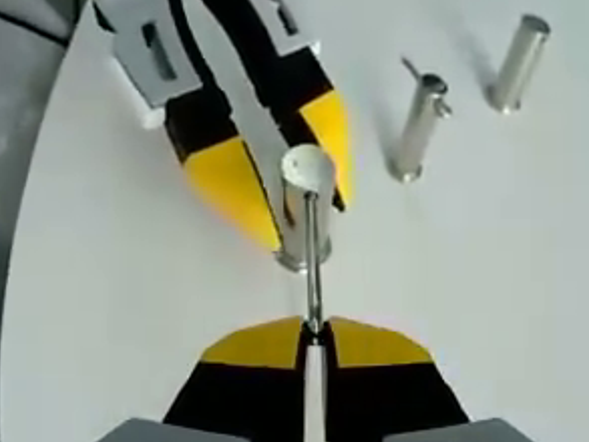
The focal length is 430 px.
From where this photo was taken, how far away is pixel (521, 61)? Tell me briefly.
Pixel (521, 61) is at a depth of 212 mm.
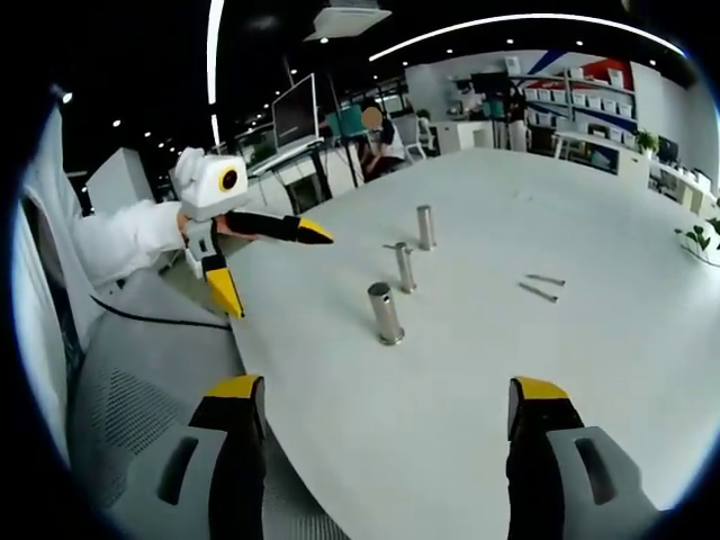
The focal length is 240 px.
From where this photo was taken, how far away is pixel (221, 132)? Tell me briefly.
Pixel (221, 132) is at a depth of 3299 mm.
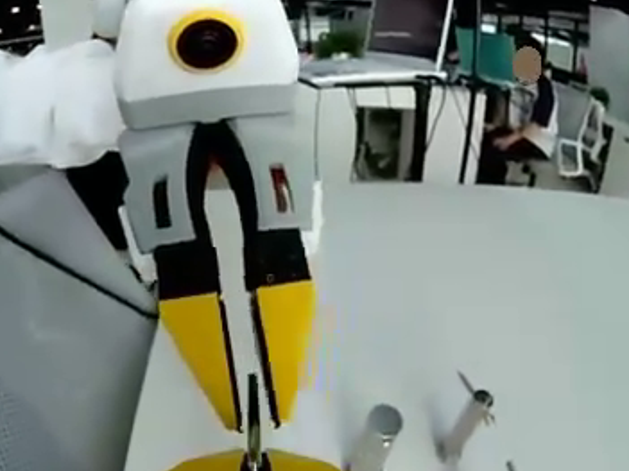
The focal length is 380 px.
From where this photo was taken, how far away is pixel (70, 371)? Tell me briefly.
Pixel (70, 371) is at a depth of 227 mm.
